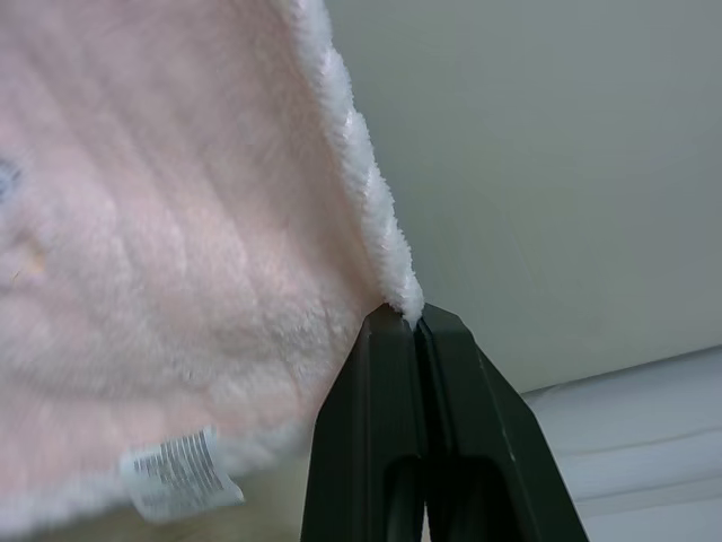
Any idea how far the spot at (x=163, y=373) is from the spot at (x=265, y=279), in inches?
Roughly 1.4 inches
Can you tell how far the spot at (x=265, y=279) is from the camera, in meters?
Roughly 0.098 meters
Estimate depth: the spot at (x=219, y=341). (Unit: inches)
Roughly 4.0 inches
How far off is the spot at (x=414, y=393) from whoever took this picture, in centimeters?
Roughly 6.8 centimeters
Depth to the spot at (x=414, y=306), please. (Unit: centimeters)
Roughly 8.5 centimeters
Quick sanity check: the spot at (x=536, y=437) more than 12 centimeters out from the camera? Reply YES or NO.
NO
